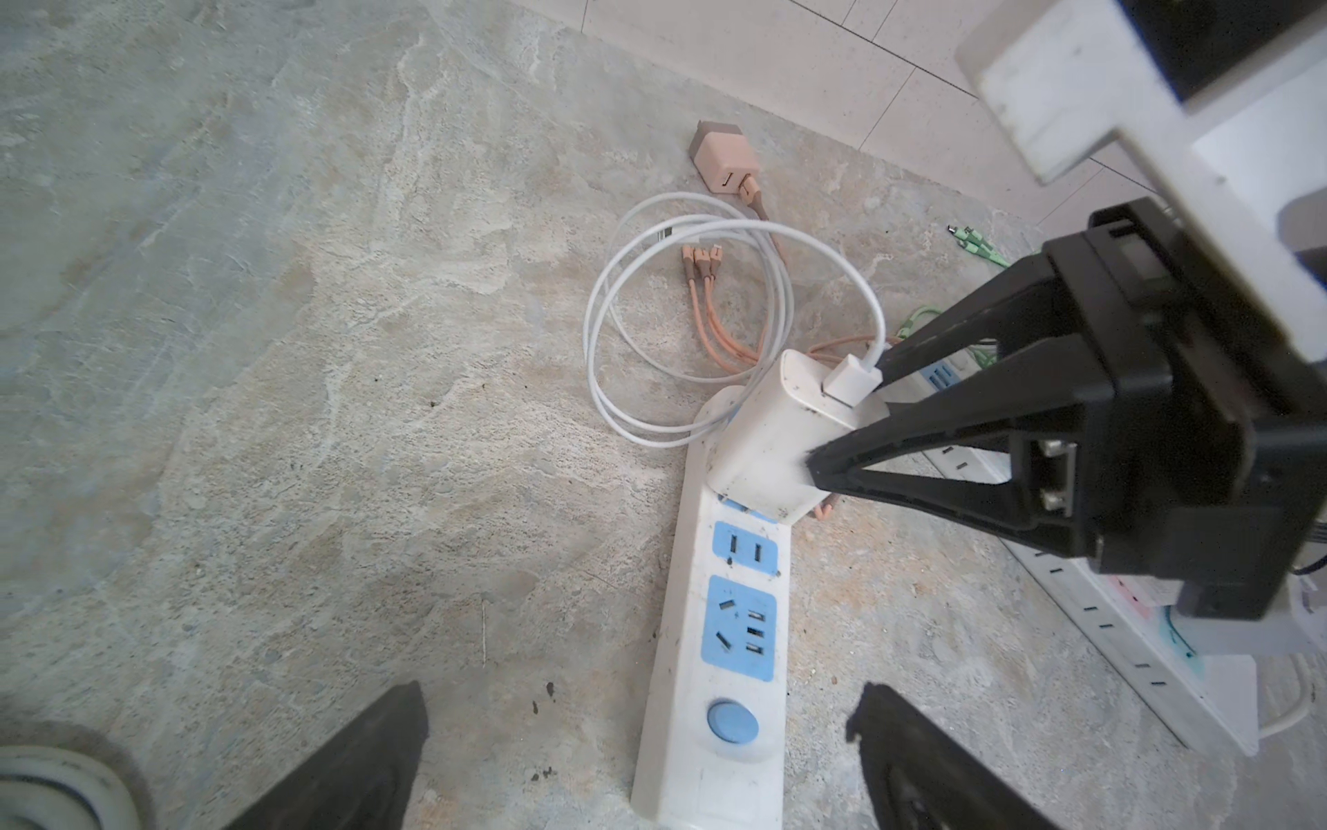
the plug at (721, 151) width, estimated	5 cm
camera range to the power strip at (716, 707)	18 cm
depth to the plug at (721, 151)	36 cm
